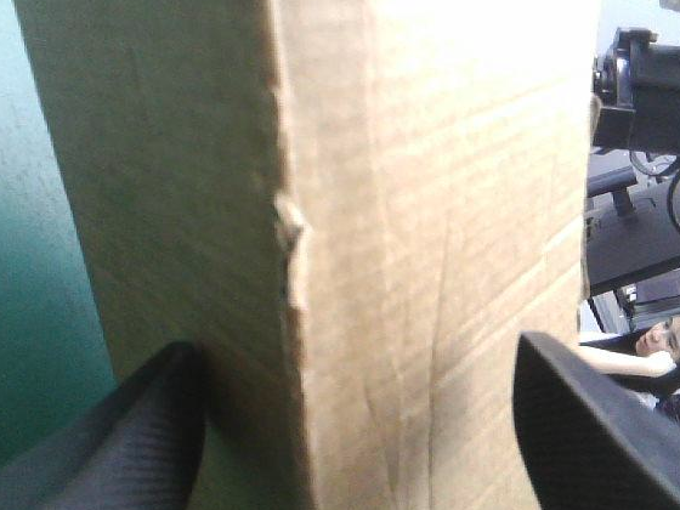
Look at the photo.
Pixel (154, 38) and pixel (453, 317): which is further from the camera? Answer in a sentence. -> Of the pair pixel (154, 38) and pixel (453, 317), the one farther out is pixel (453, 317).
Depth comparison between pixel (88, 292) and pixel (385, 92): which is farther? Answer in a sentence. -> From the camera's viewpoint, the farther of pixel (88, 292) and pixel (385, 92) is pixel (88, 292).
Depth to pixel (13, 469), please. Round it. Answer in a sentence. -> In this image, the depth of pixel (13, 469) is roughly 8 cm.
